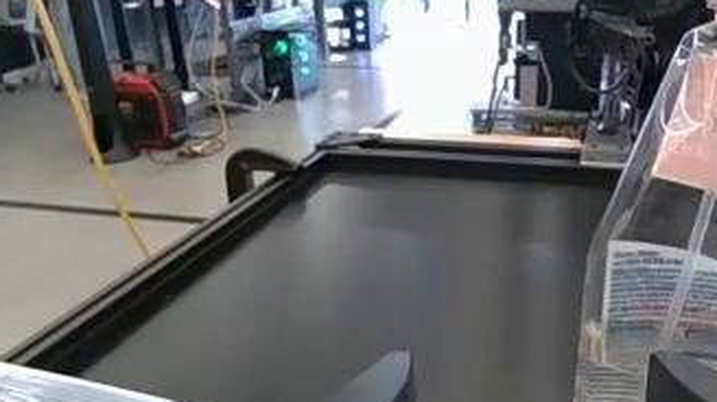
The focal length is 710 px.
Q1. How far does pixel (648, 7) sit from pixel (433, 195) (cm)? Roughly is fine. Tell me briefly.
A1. Close to 27 cm.

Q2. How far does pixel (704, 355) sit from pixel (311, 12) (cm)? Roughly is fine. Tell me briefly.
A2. Close to 598 cm.

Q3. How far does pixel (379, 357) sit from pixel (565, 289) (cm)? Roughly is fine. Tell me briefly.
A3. Close to 16 cm.

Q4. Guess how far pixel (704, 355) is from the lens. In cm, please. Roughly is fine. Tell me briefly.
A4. Maybe 23 cm.

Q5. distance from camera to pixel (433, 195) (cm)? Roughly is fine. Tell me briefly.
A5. Estimated at 70 cm.

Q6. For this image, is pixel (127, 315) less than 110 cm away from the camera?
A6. yes

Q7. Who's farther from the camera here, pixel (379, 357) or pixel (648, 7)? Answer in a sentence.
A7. Pixel (648, 7), it's more distant.

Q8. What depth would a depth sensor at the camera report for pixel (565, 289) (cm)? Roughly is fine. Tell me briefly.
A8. Roughly 50 cm from the viewpoint.

